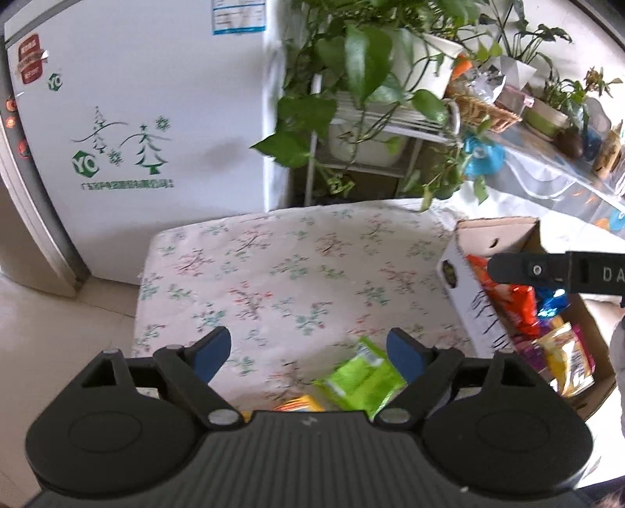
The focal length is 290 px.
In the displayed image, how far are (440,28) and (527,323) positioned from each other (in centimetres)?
46.0

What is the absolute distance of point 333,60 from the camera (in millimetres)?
269

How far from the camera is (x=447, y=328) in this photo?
0.325 meters

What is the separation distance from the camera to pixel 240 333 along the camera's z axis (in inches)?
12.06

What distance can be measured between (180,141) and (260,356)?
31.1 cm

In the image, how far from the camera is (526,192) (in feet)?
1.637

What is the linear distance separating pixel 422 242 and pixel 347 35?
1.048ft

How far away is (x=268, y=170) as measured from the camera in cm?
41.3

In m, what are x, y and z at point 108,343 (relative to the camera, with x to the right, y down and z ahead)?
(-0.481, 0.193, 0.555)

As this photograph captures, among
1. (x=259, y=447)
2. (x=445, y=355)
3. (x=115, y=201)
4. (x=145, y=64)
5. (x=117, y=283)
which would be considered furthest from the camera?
(x=117, y=283)

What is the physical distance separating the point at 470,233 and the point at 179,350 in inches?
14.30

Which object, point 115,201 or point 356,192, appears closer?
point 115,201

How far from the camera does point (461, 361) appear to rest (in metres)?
0.084

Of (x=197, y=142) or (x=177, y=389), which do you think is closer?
(x=177, y=389)

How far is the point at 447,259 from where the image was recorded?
354mm

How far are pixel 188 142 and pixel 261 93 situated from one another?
0.129 meters

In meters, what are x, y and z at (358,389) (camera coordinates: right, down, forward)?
(0.046, 0.120, 0.256)

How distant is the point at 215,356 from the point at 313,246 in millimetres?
310

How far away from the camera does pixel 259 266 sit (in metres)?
0.379

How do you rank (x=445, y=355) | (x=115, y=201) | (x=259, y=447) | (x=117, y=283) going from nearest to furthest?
(x=259, y=447) < (x=445, y=355) < (x=115, y=201) < (x=117, y=283)

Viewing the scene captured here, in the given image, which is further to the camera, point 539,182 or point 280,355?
point 539,182

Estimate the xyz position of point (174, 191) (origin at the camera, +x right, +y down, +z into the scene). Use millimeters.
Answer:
(-220, -115, 427)

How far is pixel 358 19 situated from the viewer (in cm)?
29.5
